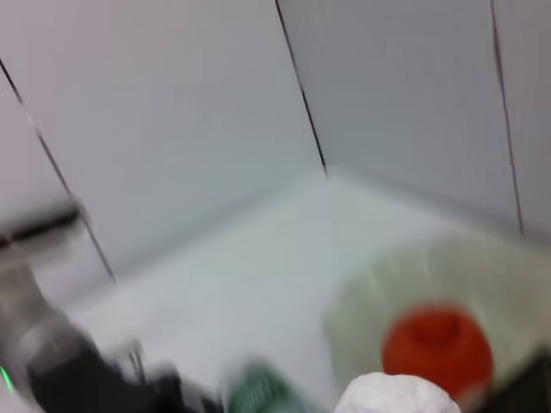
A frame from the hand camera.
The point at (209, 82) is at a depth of 823 millimetres.
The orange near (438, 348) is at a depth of 402 millimetres.
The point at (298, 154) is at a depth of 925 millimetres.
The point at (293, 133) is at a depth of 909 millimetres.
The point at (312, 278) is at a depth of 630 millimetres.
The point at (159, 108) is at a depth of 804 millimetres.
